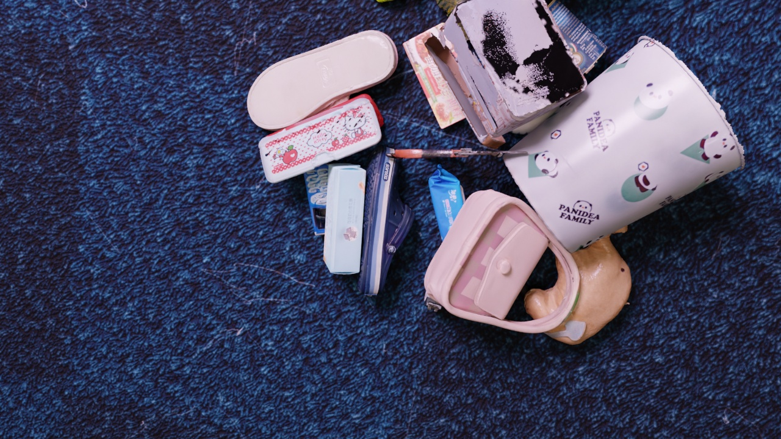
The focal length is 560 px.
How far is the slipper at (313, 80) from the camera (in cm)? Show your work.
Opposite edges: (247, 109), (394, 45)
Actual size across the view ≈ 26.5 cm
Size in pixels = sqrt((394 - 247)^2 + (109 - 45)^2) = 160 px
Distance from the camera = focal length * actual size / size in pixels = 560 * 26.5 / 160 = 92.8 cm
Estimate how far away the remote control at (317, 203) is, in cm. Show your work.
Opposite edges: (320, 165), (316, 235)
Actual size across the view ≈ 11.9 cm
Size in pixels = sqrt((320 - 316)^2 + (235 - 165)^2) = 70 px
Distance from the camera = focal length * actual size / size in pixels = 560 * 11.9 / 70 = 95.2 cm
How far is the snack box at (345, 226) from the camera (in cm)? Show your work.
Opposite edges: (347, 164), (340, 274)
Actual size across the view ≈ 18.0 cm
Size in pixels = sqrt((347 - 340)^2 + (274 - 164)^2) = 110 px
Distance from the camera = focal length * actual size / size in pixels = 560 * 18.0 / 110 = 91.6 cm
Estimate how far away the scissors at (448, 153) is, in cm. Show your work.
Opposite edges: (385, 152), (528, 153)
Actual size across the view ≈ 21.7 cm
Size in pixels = sqrt((528 - 385)^2 + (153 - 152)^2) = 143 px
Distance from the camera = focal length * actual size / size in pixels = 560 * 21.7 / 143 = 85.0 cm
